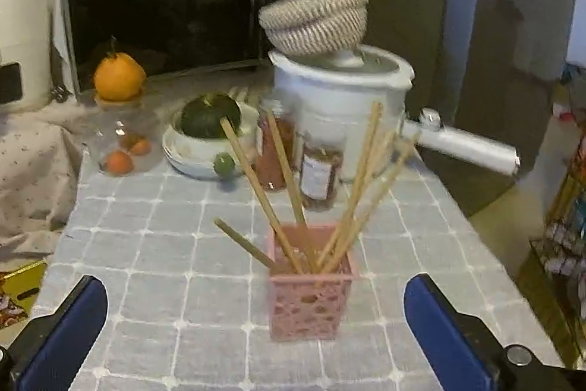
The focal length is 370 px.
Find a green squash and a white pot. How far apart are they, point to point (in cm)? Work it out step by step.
Green squash: at (199, 120), depth ≈ 57.2 cm
White pot: at (335, 88), depth ≈ 49.1 cm
Difference across the image ≈ 20.2 cm
Depth difference = 57.2 - 49.1 = 8.1 cm
Straight-line distance = sqrt(difference across the image^2 + depth difference^2) = sqrt(20.2^2 + 8.1^2) = 21.8 cm
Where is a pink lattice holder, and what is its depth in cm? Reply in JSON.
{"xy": [305, 305], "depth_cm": 31.9}
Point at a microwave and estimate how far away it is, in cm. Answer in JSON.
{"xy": [180, 7], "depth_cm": 60.2}
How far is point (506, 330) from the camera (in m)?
0.329
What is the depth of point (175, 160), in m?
0.573
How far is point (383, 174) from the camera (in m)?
0.613
